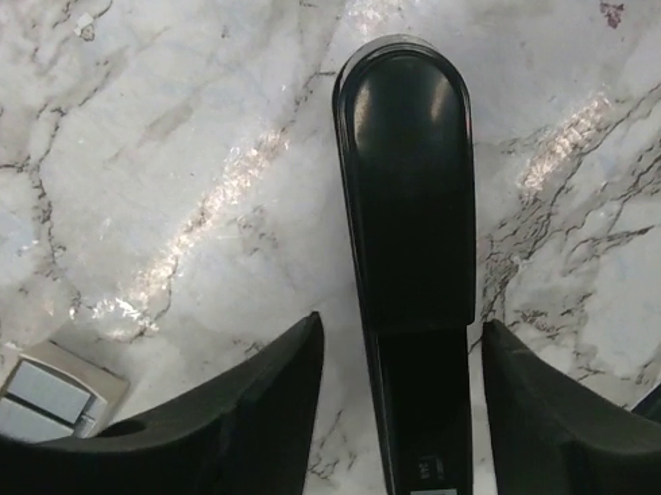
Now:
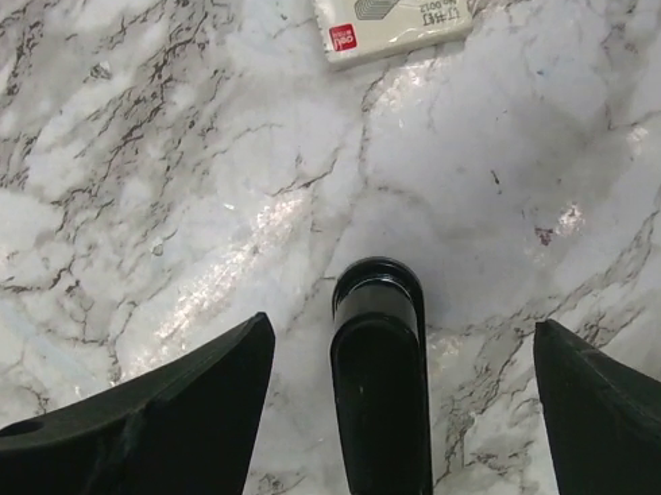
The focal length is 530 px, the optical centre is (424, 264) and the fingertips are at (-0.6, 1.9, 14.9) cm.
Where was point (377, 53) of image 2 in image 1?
out of view
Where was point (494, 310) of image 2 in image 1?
[545, 119]
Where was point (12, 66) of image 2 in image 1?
out of view
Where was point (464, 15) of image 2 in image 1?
out of view
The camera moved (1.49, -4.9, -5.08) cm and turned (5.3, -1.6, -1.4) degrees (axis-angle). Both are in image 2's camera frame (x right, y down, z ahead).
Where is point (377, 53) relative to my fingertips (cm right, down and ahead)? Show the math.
Match in image 1: out of view, so can't triangulate
Depth ≈ 19.1 cm
Right of the camera = (x - centre x) · depth / focal length = (377 - 424) · 19.1 / 530 = -1.7 cm
Down from the camera = (y - centre y) · depth / focal length = (53 - 264) · 19.1 / 530 = -7.6 cm
Offset = (right, down, depth) - fingertips = (-1.7, -7.6, 19.1) - (-0.6, 1.9, 14.9) = (-1.1, -9.5, 4.2) cm
Between the fingers? no
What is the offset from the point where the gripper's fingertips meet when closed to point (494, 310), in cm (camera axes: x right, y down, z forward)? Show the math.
Match in image 1: (545, 119)
Lens distortion: small
With the camera's turn undone = (545, 119) rotated by (-5.3, 1.6, 1.4) degrees = (561, 173)
Parallax in y = 173 - 310 = -137 px
Pixels from centre = 173 - 264 = -91 px
Depth = (focal length · move down - pixels from centre · move ahead) / parallax = (530 · (-4.9) - (-91) · (-5.08)) / (-137) = (-2597 - 462.28) / (-137) = -3059.28 / (-137) = 22.3 cm
Right of the camera = (x - centre x) · depth / focal length = (494 - 424) · 22.3 / 530 = 2.9 cm
Down from the camera = (y - centre y) · depth / focal length = (310 - 264) · 22.3 / 530 = 1.9 cm
Offset = (right, down, depth) - fingertips = (2.9, 1.9, 22.3) - (-0.6, 1.9, 14.9) = (3.5, 0.0, 7.4) cm
Between the fingers? no
